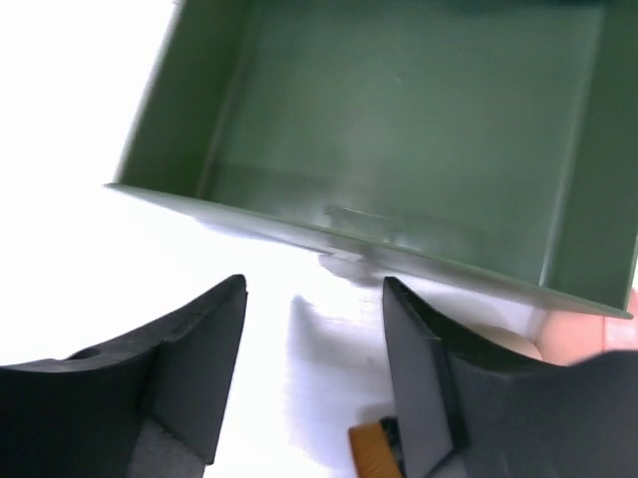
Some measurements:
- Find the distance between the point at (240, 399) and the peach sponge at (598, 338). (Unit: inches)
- 6.3 in.
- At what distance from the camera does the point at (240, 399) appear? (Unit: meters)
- 0.185 m.
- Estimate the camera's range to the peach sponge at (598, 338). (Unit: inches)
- 6.4 in.
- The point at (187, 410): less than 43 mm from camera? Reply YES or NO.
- NO.
